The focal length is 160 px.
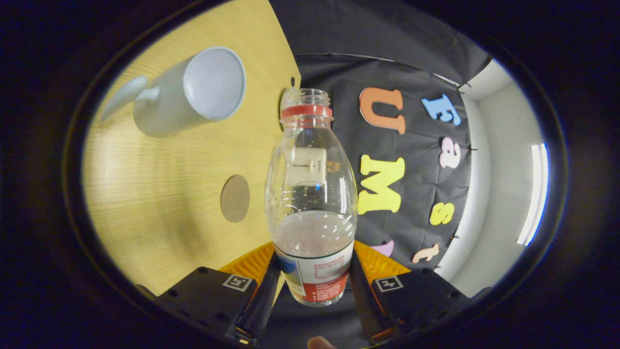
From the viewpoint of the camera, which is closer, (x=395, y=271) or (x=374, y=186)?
(x=395, y=271)

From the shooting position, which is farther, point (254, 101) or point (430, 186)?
point (430, 186)

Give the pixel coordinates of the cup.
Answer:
(193, 94)

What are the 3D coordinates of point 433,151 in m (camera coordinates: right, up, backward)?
(0.791, 0.221, -0.830)

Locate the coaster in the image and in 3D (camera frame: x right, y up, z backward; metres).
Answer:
(235, 199), at (-0.152, -0.042, -0.277)

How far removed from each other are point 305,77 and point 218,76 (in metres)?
0.882

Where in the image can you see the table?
[160, 193]

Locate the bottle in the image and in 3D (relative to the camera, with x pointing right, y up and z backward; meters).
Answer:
(311, 193), at (-0.002, -0.008, -0.088)

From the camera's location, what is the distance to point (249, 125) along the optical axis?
1.053 ft

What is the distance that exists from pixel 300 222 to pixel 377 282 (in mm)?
61

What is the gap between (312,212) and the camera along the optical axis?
8.9cm

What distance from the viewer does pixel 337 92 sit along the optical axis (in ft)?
2.499

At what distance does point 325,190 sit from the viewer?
8.9cm

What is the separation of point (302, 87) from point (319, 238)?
93.6 centimetres

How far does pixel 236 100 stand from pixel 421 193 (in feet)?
3.518

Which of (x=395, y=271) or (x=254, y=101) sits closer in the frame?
(x=395, y=271)

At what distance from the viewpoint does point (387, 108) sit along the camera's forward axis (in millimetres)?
787

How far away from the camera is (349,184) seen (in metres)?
0.098

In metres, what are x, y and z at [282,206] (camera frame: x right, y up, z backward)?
(-0.019, -0.018, -0.091)

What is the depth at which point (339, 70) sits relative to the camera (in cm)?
74.2

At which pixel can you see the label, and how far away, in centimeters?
(317,278), 9.3 centimeters

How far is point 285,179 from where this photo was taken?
9.0 cm
